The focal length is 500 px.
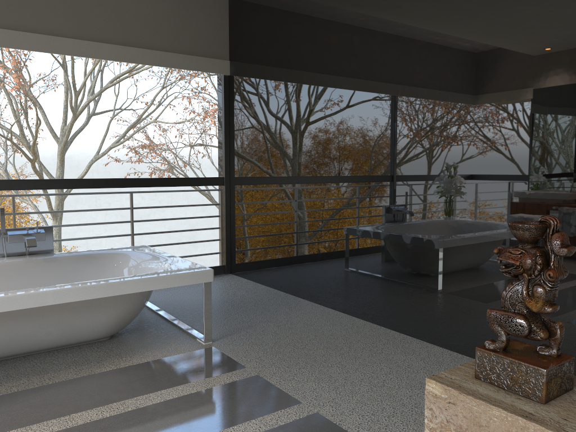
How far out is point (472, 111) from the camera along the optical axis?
9.86 ft

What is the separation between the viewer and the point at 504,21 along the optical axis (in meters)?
2.81

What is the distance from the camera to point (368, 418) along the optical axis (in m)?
2.34

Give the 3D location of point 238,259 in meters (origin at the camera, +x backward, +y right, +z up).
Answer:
(-5.44, -0.54, -0.53)

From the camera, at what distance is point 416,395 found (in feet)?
8.48

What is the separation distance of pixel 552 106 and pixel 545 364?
2.01 meters

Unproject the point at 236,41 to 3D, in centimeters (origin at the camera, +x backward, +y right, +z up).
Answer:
(-524, -54, 178)

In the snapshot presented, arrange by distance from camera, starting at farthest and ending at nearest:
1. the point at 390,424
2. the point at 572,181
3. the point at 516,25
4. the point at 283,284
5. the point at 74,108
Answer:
the point at 74,108
the point at 283,284
the point at 516,25
the point at 572,181
the point at 390,424

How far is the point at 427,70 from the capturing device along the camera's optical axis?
326 cm

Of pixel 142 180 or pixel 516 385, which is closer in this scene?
pixel 516 385

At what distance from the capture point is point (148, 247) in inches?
167

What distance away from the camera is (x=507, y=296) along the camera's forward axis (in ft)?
3.59

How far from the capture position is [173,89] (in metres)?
7.17

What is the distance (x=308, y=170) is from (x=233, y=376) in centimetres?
205

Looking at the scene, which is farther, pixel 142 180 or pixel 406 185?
pixel 142 180

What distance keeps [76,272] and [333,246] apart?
2048mm

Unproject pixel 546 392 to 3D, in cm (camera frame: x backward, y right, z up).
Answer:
(-100, 52, -37)

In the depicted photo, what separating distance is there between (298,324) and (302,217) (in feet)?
3.42

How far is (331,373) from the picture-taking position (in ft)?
9.41

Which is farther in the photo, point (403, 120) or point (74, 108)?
point (74, 108)

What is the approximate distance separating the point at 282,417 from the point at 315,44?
3.00m

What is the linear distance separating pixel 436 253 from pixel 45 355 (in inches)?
102

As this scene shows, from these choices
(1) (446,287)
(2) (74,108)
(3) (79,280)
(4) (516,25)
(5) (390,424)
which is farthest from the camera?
(2) (74,108)
